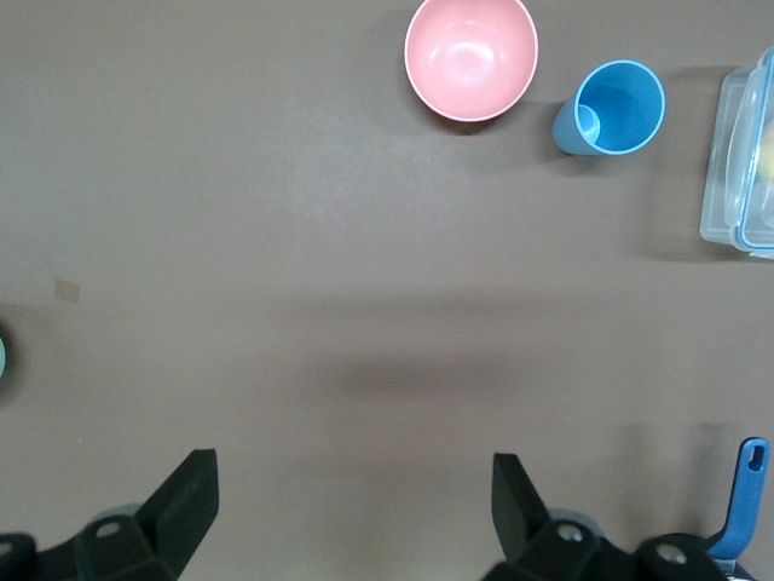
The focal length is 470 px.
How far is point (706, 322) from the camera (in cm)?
55.9
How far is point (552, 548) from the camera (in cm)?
9.9
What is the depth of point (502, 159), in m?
0.533
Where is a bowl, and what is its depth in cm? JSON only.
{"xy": [472, 49], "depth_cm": 50.3}
